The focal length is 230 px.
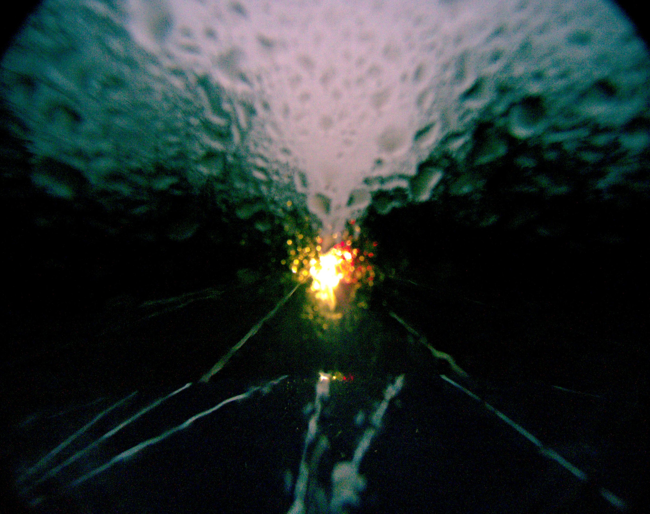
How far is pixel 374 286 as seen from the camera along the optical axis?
12.6 metres

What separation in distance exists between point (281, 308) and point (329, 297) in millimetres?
2309

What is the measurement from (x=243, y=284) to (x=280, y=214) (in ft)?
61.6

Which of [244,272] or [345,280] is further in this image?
[244,272]

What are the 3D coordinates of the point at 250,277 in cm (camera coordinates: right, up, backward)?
(-739, -180, -2227)

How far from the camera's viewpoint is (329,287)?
491 inches

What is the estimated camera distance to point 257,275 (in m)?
25.3

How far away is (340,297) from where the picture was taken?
9439 mm

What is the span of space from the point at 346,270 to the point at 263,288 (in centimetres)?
3378

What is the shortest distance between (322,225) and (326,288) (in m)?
69.3

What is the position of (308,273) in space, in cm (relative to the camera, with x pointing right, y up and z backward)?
(-191, -152, -2412)

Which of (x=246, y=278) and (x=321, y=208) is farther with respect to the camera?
(x=321, y=208)

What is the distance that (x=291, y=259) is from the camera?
53.7m

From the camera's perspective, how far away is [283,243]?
154 ft

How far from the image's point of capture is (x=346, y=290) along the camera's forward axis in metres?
11.5

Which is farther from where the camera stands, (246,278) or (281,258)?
(281,258)

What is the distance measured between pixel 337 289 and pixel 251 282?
8.35 m

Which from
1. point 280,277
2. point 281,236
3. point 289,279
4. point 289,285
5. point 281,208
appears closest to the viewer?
point 289,285

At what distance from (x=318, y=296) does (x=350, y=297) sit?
137 cm

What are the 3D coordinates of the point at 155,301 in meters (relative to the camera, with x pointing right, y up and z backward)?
(-7.99, -1.96, -10.68)

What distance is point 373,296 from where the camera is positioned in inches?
370

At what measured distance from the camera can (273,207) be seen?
30.3 m

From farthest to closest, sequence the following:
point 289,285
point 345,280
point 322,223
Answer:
point 322,223, point 345,280, point 289,285
